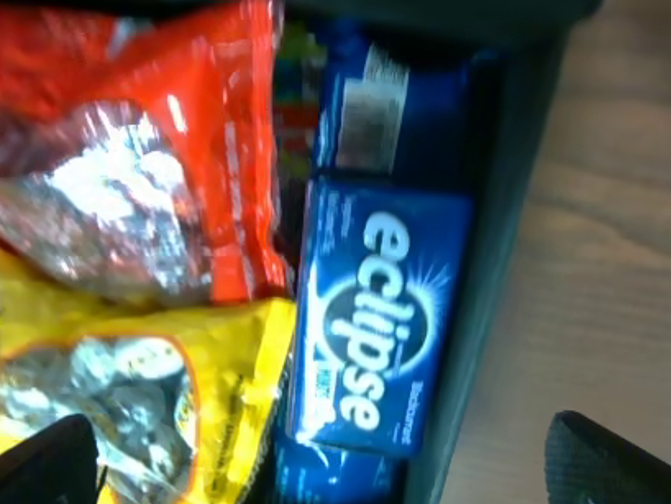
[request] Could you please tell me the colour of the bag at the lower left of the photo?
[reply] The bag at the lower left is yellow.
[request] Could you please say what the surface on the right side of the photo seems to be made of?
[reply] Wood, or a wood-look material.
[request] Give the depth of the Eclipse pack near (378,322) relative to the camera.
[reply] 13.6 cm
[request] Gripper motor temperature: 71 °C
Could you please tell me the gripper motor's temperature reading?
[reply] 71 °C
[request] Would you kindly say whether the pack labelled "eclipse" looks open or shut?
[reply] The pack labelled "eclipse" looks shut.
